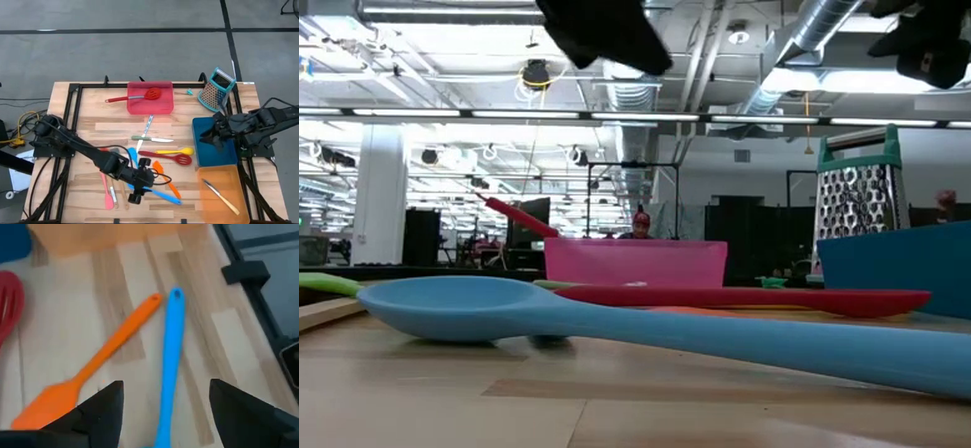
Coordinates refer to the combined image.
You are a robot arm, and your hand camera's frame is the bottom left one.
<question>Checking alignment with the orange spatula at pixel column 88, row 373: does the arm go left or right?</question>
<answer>For the orange spatula at pixel column 88, row 373, it's left.</answer>
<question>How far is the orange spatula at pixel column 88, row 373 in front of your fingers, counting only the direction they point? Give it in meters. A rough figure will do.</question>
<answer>Looks like 0.11 meters.</answer>
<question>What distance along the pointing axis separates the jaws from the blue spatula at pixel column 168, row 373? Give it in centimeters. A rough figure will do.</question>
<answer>11 centimeters ahead.</answer>
